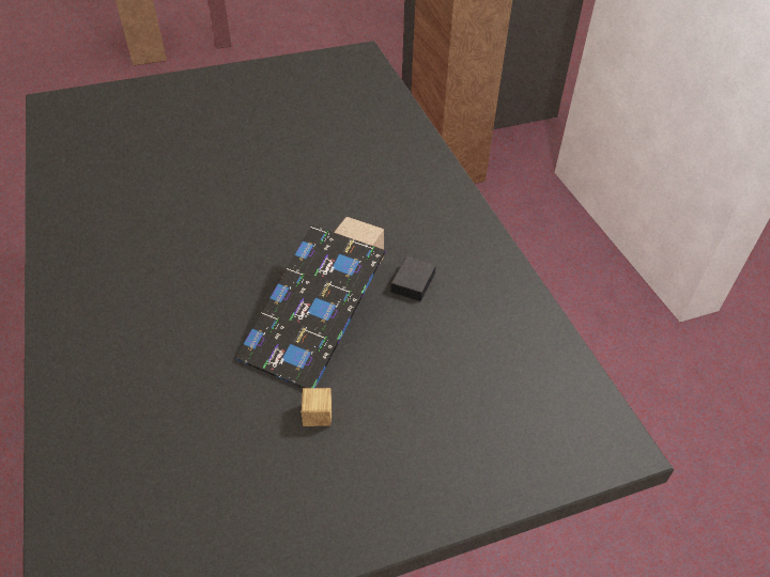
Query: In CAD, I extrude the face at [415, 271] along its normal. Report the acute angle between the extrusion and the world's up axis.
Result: Approximately 0°
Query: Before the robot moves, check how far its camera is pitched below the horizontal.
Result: Approximately 47°
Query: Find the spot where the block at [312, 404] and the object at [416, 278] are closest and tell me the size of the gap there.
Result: Approximately 17.4 cm
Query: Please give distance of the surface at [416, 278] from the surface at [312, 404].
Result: Approximately 22.2 cm
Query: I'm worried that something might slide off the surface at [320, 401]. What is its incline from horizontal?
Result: Approximately 0°
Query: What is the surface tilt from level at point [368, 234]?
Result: Approximately 0°
